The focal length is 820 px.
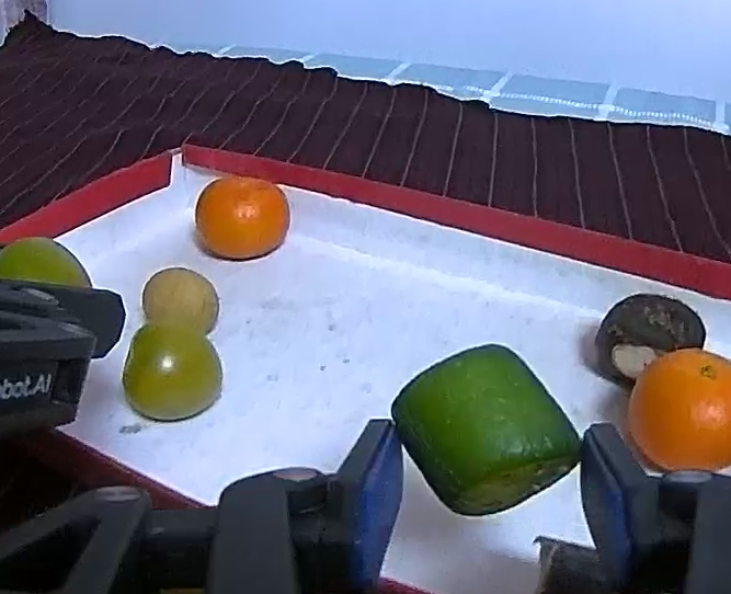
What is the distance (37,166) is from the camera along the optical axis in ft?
1.601

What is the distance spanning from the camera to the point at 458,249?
1.159 ft

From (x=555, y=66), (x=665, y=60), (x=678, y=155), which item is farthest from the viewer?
(x=555, y=66)

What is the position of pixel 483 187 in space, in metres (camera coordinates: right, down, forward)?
(0.066, -0.061, 0.451)

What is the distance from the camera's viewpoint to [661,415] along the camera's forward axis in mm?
238

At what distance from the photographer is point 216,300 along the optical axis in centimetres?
32.3

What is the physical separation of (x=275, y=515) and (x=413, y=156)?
423 millimetres

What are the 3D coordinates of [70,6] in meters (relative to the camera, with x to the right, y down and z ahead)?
(-0.494, -0.459, 1.212)

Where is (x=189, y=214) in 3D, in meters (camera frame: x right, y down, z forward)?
(-0.092, -0.042, 0.414)

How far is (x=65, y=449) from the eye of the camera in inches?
9.11

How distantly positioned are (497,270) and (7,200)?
29.0 cm

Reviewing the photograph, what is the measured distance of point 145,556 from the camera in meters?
0.086

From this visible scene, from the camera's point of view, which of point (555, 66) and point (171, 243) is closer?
point (171, 243)

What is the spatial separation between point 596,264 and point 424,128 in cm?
23.7

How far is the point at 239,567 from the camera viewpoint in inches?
3.04

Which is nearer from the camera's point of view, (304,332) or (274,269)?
(304,332)

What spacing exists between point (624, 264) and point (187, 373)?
0.575 ft

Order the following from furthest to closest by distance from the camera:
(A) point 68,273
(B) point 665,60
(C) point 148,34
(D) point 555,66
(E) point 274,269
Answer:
1. (C) point 148,34
2. (D) point 555,66
3. (B) point 665,60
4. (E) point 274,269
5. (A) point 68,273

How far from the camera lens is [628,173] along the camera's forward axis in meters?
0.470

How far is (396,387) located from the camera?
0.292 meters

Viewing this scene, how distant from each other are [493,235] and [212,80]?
38.2 centimetres

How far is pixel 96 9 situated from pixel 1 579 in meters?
1.266
